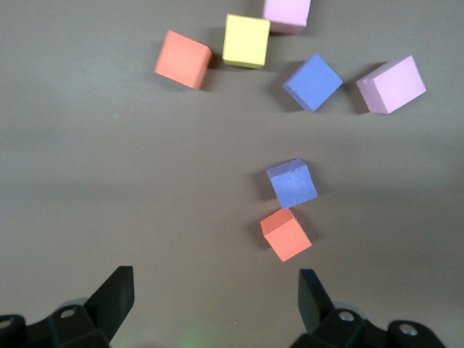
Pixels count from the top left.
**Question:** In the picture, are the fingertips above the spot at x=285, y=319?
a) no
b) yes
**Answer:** b)

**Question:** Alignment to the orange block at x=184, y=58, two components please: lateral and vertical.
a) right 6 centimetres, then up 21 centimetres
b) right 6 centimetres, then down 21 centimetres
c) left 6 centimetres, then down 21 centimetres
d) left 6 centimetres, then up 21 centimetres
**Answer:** d)

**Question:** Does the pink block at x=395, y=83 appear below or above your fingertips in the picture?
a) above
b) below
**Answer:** a)

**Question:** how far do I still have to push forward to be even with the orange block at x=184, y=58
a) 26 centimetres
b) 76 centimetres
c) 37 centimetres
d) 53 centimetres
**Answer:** a)

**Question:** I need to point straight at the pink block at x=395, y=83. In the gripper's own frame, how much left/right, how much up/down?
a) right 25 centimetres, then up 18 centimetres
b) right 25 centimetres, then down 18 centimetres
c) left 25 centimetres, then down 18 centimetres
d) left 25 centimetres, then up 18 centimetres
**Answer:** a)

